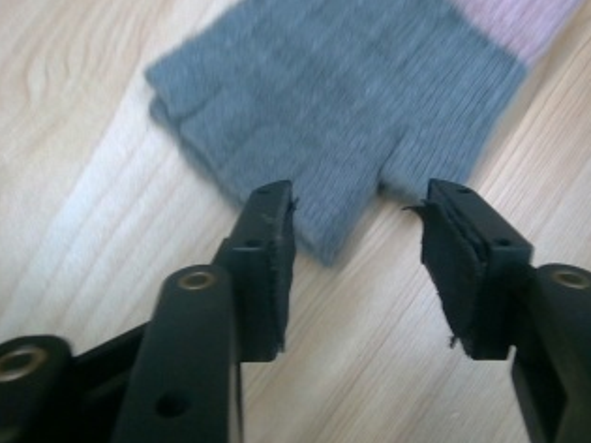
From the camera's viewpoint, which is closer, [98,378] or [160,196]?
[98,378]

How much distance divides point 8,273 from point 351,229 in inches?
4.95

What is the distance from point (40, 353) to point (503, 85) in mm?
155

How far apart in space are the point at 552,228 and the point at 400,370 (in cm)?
8.4

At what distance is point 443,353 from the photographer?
0.15m

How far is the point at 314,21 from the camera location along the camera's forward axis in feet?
0.51

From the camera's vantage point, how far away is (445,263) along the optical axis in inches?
3.63

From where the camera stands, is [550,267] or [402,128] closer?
[550,267]

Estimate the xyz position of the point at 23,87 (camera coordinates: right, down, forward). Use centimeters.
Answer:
(-10.5, -5.2, 16.7)

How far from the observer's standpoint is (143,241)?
0.16 metres

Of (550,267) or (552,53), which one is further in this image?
(552,53)

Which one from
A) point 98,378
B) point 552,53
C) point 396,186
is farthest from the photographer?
point 552,53

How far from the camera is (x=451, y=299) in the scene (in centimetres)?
8.9

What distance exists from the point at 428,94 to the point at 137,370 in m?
0.13

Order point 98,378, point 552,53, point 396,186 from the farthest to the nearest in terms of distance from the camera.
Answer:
point 552,53 → point 396,186 → point 98,378

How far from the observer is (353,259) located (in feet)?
0.51

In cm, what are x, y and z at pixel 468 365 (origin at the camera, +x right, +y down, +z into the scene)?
(6.5, 5.4, 14.8)

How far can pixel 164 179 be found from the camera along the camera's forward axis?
0.528 feet

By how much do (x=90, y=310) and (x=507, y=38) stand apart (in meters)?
0.18

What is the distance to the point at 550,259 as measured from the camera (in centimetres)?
15.3

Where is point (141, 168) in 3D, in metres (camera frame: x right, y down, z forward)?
(-0.059, -0.021, 0.162)

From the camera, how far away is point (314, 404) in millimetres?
147

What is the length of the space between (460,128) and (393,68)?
3.4cm
